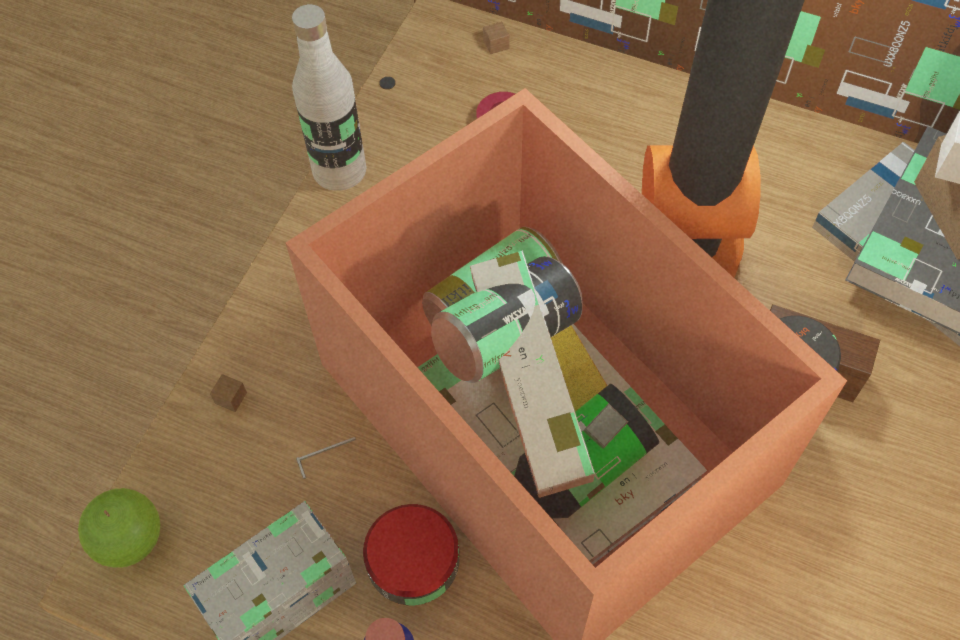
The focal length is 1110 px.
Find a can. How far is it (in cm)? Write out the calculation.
Position in the image: (411, 554)
Edge pixels: (411, 504), (411, 604)
Span in the image = 604 - 504 = 100 px
Actual span ≈ 8.8 cm
Depth = focal length * actual span / span in the image = 1110 * 8.8 / 100 = 97.7 cm
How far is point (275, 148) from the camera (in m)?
2.369
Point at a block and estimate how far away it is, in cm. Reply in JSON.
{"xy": [228, 393], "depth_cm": 107.0}
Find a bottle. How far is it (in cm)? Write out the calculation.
Position in the image: (326, 105)
Edge pixels: (295, 102), (353, 92)
Span in the image = sqrt((353 - 295)^2 + (102 - 92)^2) = 59 px
Actual span ≈ 5.8 cm
Depth = focal length * actual span / span in the image = 1110 * 5.8 / 59 = 109.1 cm
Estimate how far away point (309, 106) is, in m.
1.097
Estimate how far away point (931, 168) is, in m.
1.094
